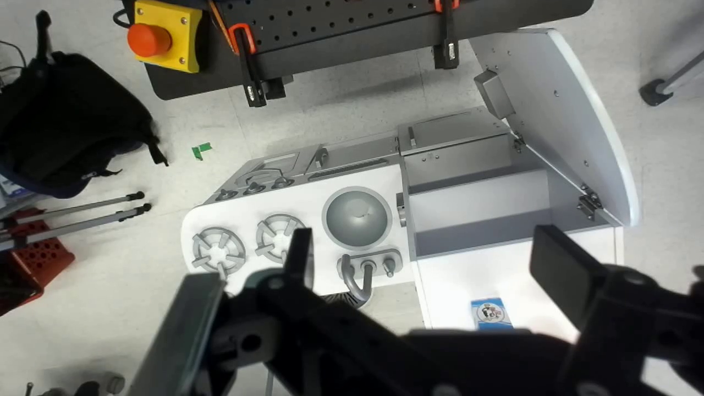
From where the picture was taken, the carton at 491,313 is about 55.5 cm away.
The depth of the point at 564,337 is 55.6 cm.
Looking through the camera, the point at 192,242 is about 100.7 cm away.
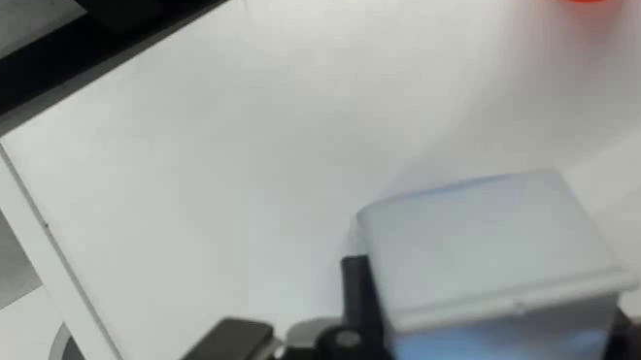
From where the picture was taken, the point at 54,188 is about 22.5 cm away.
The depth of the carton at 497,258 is 13.3 cm.
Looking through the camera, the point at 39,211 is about 22.5 cm away.
